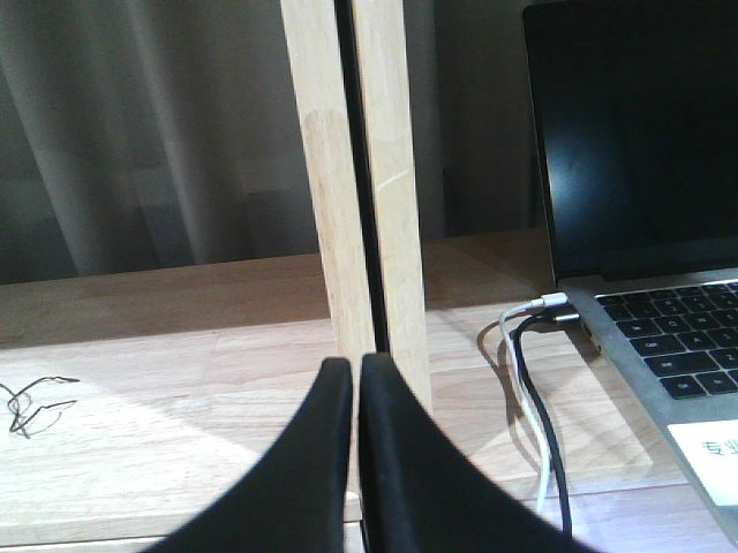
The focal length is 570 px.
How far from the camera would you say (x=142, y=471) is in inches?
13.17

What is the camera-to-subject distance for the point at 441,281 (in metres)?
0.490

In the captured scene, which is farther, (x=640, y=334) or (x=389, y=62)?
(x=640, y=334)

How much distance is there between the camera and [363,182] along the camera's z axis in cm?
23.9

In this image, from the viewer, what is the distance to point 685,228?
17.33 inches

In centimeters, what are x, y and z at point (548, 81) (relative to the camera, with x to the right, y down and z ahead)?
(14.9, -13.3, 44.3)

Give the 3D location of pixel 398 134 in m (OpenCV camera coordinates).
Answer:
(0.017, -0.046, 0.222)

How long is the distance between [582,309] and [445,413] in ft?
0.431

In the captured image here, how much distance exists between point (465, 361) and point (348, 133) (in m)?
0.224

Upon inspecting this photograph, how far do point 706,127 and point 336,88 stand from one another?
359mm

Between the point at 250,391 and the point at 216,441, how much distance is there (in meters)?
0.047

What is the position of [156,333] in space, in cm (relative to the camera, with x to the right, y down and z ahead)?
(-16.3, 6.6, 47.1)

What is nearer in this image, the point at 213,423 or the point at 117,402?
the point at 213,423

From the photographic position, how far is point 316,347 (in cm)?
42.6

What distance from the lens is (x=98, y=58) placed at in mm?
583

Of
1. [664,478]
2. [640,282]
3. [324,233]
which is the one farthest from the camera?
[640,282]

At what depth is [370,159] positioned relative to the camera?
226 mm

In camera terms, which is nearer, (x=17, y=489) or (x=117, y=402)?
(x=17, y=489)

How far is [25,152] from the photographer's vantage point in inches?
24.51

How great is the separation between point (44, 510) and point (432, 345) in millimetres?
257

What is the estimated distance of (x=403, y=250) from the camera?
0.802 ft

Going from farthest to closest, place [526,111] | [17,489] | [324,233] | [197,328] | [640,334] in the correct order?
[526,111] > [197,328] > [640,334] > [17,489] > [324,233]

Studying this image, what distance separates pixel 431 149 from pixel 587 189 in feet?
0.630
